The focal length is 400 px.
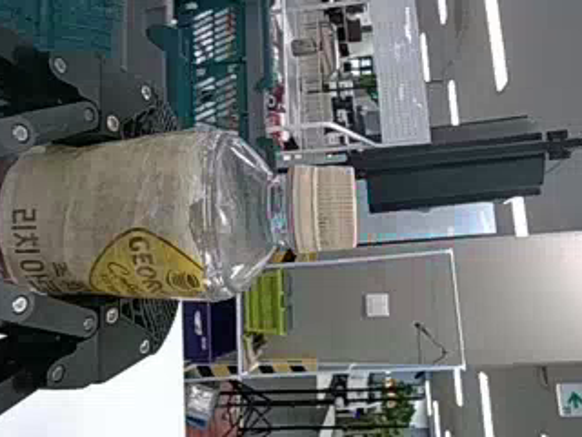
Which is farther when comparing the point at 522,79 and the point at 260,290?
the point at 522,79

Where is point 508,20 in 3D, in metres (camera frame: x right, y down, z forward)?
(2.388, -2.174, 4.124)

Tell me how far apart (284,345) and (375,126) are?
7.695 meters

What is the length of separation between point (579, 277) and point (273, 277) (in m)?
1.637

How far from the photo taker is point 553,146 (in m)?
1.409

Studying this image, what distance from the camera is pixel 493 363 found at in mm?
2044

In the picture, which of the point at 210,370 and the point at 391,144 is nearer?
the point at 391,144

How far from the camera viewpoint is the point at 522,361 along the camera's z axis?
6.597 feet

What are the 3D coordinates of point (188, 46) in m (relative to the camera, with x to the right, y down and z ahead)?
(-0.169, -0.285, 0.666)

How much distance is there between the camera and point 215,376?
2.301m

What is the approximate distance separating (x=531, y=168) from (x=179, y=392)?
1.473 m

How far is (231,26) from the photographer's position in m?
0.664

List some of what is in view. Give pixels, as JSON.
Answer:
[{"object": "clear bottle", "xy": [180, 204]}]

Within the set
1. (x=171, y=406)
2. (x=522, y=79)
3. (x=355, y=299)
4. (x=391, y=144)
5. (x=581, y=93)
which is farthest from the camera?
(x=522, y=79)

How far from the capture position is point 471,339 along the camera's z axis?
2.084m

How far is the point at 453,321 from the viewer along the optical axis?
2110 millimetres

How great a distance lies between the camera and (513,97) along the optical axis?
3928 millimetres

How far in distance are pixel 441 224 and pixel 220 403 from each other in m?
2.011
